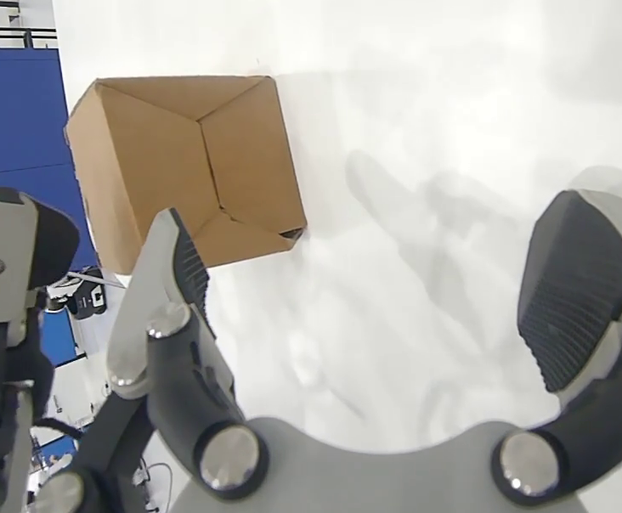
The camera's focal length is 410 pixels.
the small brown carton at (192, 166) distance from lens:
17 centimeters
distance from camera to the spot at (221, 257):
18 centimeters
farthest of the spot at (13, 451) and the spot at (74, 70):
the spot at (74, 70)
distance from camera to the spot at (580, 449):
6 centimeters
